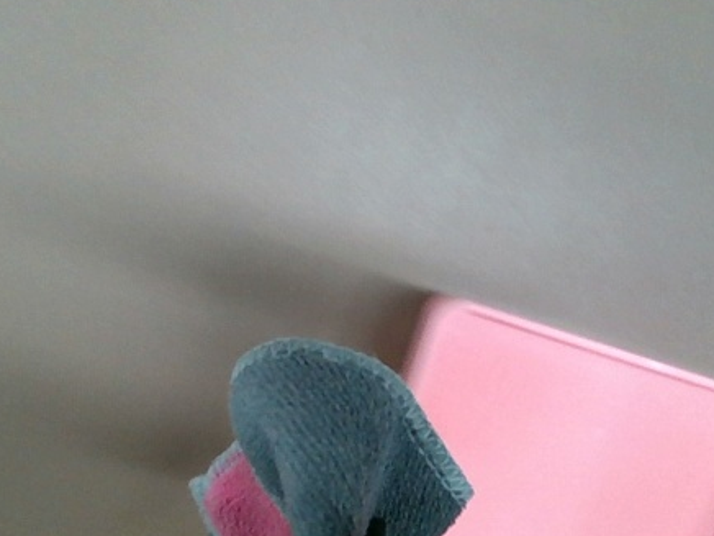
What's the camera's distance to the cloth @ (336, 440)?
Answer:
Its depth is about 0.136m.
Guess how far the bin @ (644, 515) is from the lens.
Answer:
Roughly 0.375m from the viewpoint.
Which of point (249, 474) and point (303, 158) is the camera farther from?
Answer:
I think point (303, 158).
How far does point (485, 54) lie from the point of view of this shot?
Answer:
Looks like 0.355m.
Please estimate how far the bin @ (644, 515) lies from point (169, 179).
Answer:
Close to 0.349m.
